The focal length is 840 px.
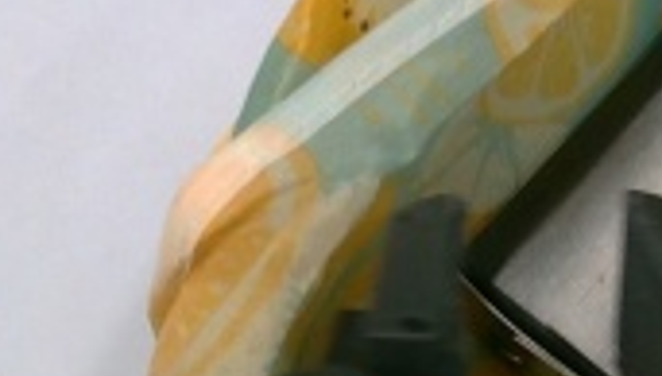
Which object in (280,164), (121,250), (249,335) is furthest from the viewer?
(121,250)

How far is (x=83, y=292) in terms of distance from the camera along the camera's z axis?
0.233 metres

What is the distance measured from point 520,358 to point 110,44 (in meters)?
0.180

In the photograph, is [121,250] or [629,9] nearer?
[629,9]

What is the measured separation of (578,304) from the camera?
121mm

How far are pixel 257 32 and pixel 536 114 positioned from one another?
13.4 cm

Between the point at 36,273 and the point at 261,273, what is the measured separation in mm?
138

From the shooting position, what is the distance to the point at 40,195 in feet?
0.833

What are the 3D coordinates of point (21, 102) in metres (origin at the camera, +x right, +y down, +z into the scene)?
(-0.093, -0.026, 0.274)

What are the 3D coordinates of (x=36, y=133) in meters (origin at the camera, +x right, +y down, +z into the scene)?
(-0.086, -0.016, 0.266)

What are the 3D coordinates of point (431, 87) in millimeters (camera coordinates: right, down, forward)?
(16, -16, 134)

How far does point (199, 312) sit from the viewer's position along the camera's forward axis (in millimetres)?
114

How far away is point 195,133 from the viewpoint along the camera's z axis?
0.247 meters

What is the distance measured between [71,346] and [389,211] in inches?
5.15

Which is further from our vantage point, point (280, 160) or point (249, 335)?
point (280, 160)

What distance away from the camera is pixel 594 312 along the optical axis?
121mm

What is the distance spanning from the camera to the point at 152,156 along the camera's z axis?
248mm

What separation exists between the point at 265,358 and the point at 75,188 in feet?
0.529

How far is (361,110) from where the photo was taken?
0.434 ft

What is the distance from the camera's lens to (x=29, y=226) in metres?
0.250

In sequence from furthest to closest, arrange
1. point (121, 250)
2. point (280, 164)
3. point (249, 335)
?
1. point (121, 250)
2. point (280, 164)
3. point (249, 335)

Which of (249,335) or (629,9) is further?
(629,9)

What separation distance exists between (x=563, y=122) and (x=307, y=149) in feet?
0.152
